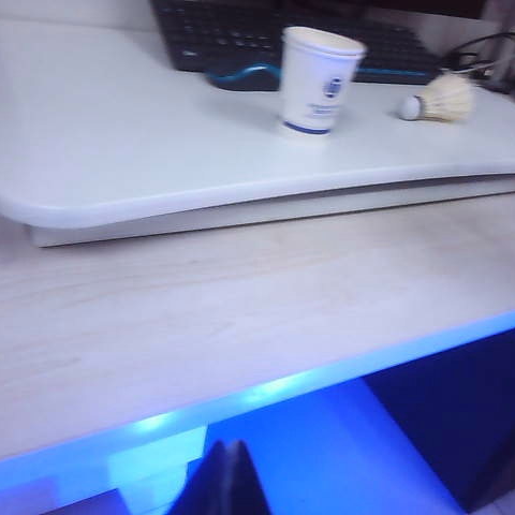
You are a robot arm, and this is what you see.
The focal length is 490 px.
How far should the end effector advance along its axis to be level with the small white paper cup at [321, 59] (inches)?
15.5in in the pointing direction.
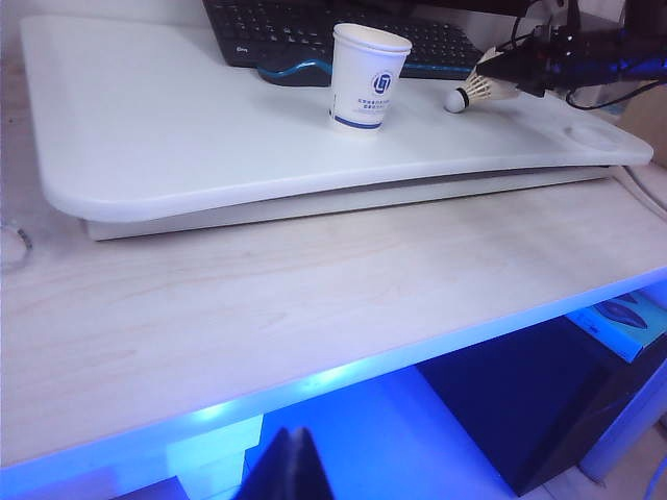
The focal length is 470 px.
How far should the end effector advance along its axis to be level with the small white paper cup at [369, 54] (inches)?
15.4in in the pointing direction.
